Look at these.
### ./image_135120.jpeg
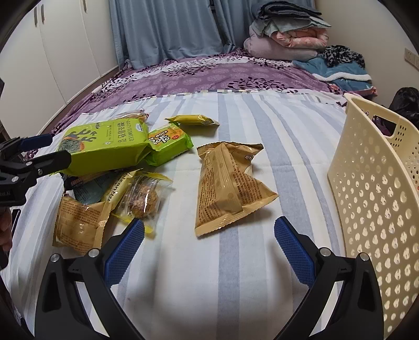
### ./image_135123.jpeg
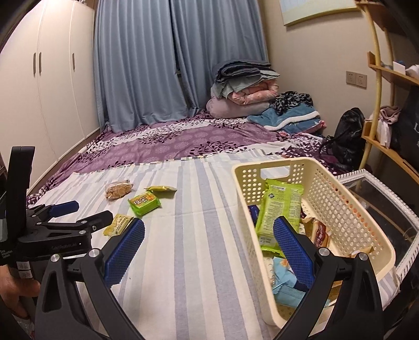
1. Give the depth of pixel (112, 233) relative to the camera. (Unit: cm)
Roughly 29.8 cm.
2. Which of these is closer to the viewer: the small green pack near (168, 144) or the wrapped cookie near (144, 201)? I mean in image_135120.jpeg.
The wrapped cookie.
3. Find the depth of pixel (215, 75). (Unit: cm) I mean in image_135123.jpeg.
Roughly 120.0 cm.
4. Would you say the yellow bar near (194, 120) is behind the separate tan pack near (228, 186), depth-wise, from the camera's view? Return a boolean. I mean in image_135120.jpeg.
True
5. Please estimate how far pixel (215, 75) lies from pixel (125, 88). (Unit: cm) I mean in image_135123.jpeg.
Roughly 86.4 cm.
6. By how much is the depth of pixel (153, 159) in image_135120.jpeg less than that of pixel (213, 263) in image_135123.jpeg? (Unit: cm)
4.1 cm.
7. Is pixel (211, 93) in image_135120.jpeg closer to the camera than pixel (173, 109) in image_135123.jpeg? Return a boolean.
True
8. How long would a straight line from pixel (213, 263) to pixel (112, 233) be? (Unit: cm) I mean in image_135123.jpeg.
Roughly 23.3 cm.
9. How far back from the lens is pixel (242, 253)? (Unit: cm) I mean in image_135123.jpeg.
Roughly 24.9 cm.
